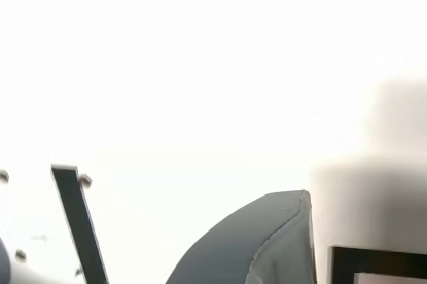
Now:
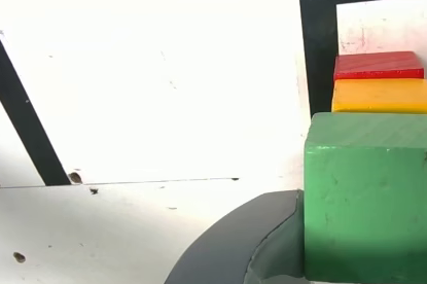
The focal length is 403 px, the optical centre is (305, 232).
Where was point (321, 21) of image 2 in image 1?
[342, 279]
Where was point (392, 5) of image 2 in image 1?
[396, 279]
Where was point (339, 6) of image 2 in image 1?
[356, 273]
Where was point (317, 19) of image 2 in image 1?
[339, 277]
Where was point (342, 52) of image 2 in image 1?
out of view
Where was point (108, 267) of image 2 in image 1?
out of view
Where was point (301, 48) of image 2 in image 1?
out of view
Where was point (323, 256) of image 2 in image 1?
out of view
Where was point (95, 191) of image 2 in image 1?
out of view
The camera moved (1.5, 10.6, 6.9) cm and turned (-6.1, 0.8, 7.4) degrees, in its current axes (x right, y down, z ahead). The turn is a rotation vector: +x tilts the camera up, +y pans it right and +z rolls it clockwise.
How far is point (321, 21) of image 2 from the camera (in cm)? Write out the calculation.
Same point in image 1: (342, 279)
Lens distortion: small
Without the rotation = (342, 279) rotated by (6.1, -0.8, -7.4) degrees = (339, 231)
Parallax in y = 231 − 21 = 210 px
Pixels from centre = 231 − 232 = -1 px
Depth = (focal length × move down − pixels from centre × move ahead) ÷ parallax = (403 × 10.6 − (-1) × 6.9) ÷ 210 = (4271.8 − (-6.9)) ÷ 210 = 4278.7 ÷ 210 = 20.4 cm
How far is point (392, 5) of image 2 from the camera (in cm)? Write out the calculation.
Same point in image 1: (396, 279)
Lens distortion: small
Without the rotation = (396, 279) rotated by (6.1, -0.8, -7.4) degrees = (392, 224)
Parallax in y = 224 − 5 = 219 px
Pixels from centre = 224 − 232 = -8 px
Depth = (focal length × move down − pixels from centre × move ahead) ÷ parallax = (403 × 10.6 − (-8) × 6.9) ÷ 219 = (4271.8 − (-55.2)) ÷ 219 = 4327 ÷ 219 = 19.8 cm
